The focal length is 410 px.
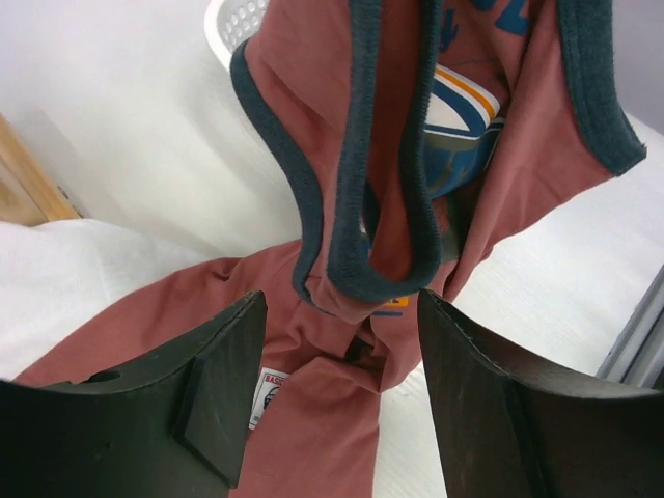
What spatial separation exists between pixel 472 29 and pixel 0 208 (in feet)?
0.940

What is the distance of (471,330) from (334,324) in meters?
0.157

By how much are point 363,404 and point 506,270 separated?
17.8cm

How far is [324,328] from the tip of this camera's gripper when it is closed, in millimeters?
112

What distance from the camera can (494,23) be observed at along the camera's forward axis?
153mm

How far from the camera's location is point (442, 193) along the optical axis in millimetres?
206

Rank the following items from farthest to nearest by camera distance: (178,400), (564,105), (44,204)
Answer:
(44,204) → (564,105) → (178,400)

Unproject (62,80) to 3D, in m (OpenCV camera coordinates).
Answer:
(-0.276, -0.170, 0.402)

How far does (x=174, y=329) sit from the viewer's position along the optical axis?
0.836 ft

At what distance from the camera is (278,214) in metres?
0.360

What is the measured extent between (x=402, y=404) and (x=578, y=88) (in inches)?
9.19

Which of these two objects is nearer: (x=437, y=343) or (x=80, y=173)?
(x=437, y=343)

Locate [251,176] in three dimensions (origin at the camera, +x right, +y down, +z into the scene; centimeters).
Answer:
(-7.9, -6.7, 37.4)

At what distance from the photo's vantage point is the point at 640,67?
45.1 centimetres

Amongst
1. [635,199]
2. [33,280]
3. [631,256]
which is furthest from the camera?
[635,199]

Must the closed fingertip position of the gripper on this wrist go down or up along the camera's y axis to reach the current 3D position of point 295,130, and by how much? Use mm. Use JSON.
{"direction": "up", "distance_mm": 70}

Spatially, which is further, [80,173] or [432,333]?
[80,173]

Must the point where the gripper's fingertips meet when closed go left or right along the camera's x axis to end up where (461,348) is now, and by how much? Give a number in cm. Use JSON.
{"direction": "right", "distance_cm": 2.8}

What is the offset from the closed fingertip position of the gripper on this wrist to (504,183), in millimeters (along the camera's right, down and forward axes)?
(81, -52, 49)

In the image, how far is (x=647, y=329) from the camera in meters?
0.344

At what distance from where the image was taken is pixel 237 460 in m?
0.112

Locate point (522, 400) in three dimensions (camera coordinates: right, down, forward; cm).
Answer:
(2.9, 2.4, 6.3)

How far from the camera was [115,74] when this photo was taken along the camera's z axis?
41.2cm

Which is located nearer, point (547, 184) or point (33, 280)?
point (547, 184)

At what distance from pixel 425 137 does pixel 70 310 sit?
238mm

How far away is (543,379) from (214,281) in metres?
0.229

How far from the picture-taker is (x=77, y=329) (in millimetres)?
247
